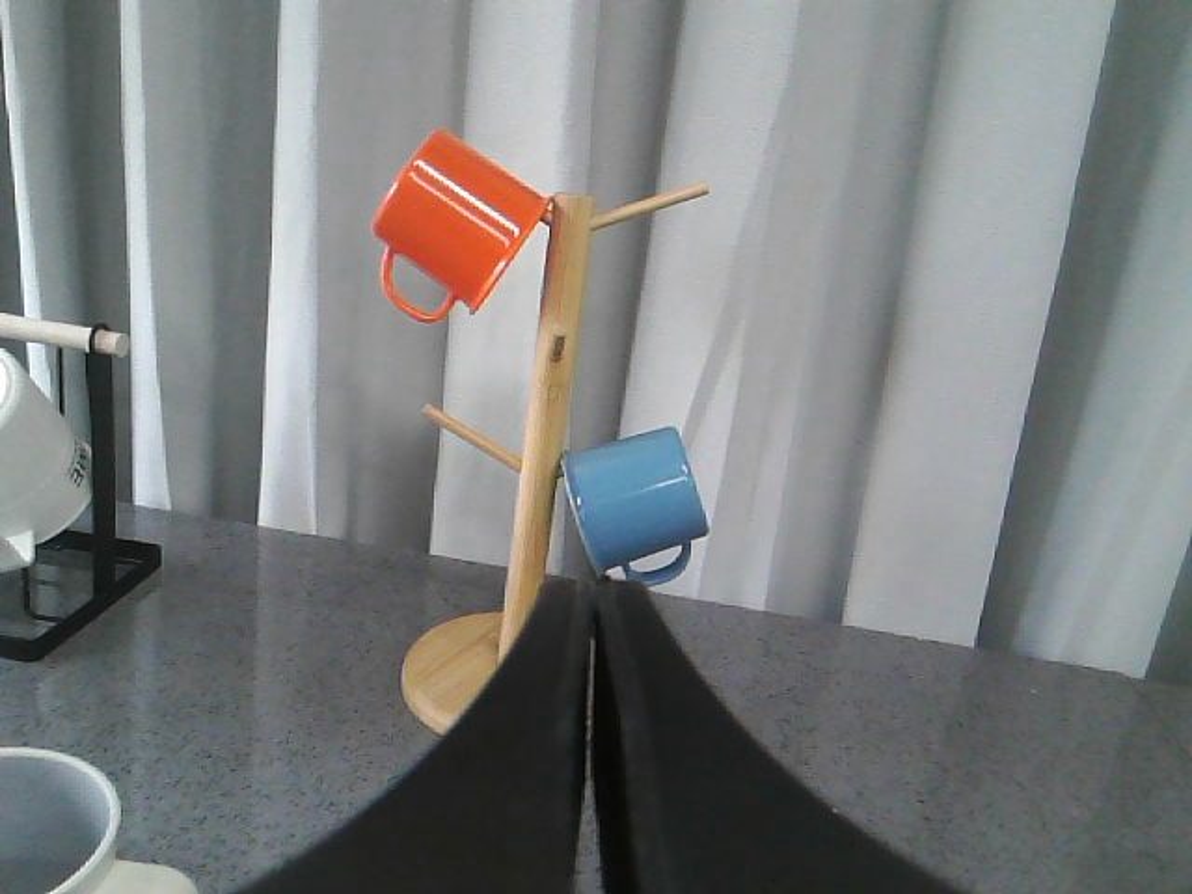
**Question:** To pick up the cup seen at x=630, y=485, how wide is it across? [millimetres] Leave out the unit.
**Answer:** 68

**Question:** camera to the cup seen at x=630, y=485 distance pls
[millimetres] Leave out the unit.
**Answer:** 494

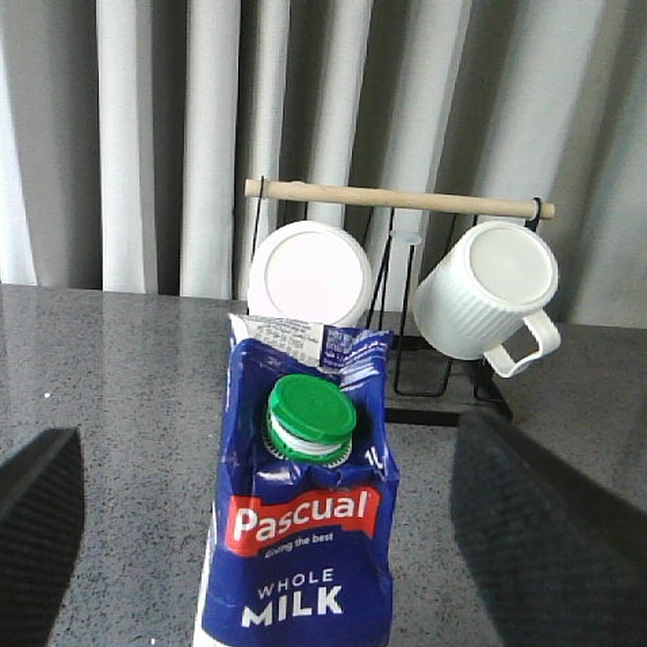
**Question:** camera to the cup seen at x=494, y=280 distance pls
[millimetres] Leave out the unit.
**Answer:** 466

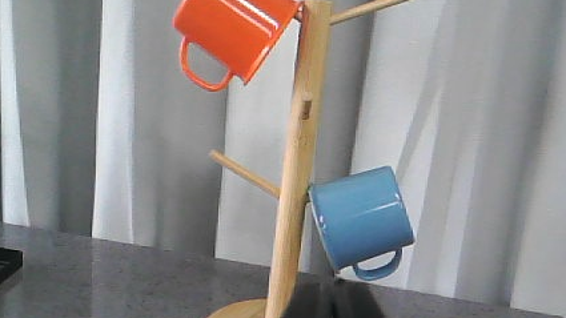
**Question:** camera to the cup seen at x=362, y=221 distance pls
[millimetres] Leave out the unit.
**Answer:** 491

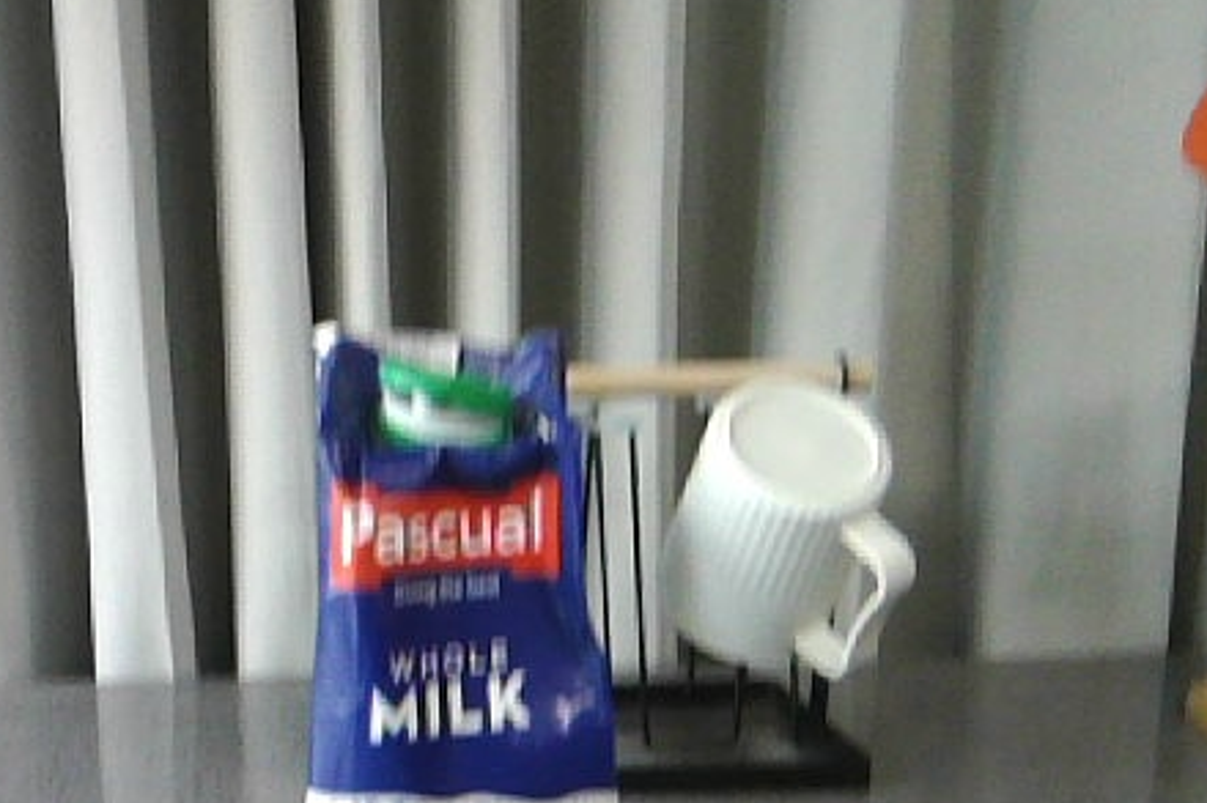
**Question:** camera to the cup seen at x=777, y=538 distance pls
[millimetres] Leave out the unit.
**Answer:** 540

